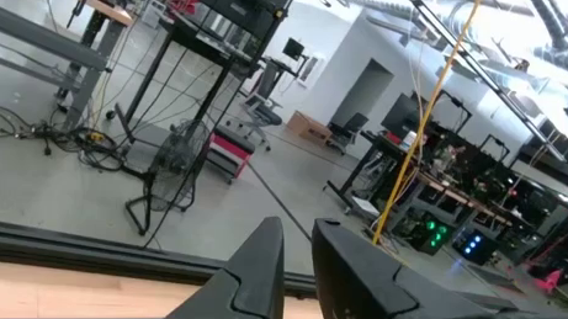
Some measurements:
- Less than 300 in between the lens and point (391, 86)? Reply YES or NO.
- YES
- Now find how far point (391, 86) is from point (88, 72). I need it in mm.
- Close to 3455 mm.
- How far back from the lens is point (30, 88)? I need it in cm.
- That's 249.0 cm.
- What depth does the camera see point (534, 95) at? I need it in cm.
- Estimated at 458.4 cm.
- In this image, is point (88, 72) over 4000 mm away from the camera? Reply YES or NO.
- NO
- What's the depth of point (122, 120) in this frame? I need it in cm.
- 254.8 cm.
